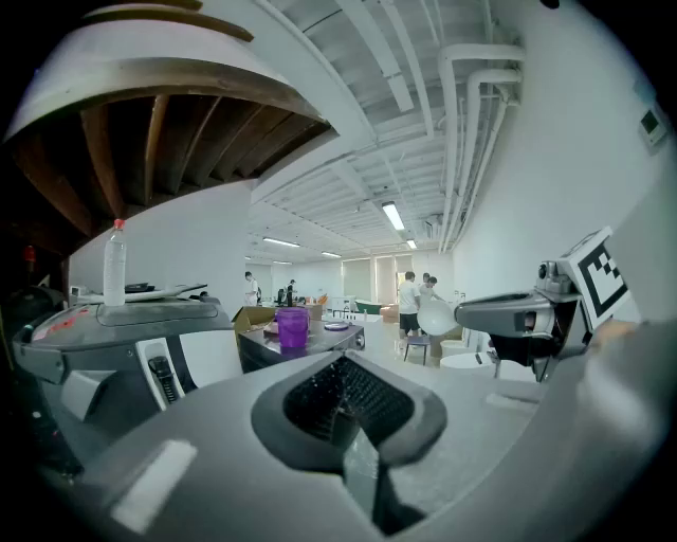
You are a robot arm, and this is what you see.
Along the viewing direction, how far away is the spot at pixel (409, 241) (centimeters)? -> 416.5 centimeters.
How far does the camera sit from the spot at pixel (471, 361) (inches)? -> 54.2 inches.
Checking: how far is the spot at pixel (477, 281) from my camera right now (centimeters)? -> 227.0 centimeters.
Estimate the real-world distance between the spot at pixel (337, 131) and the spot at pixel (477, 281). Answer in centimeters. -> 297.0 centimeters.
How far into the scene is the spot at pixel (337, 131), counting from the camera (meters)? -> 1.039 meters.
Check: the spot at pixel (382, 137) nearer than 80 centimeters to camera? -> No.
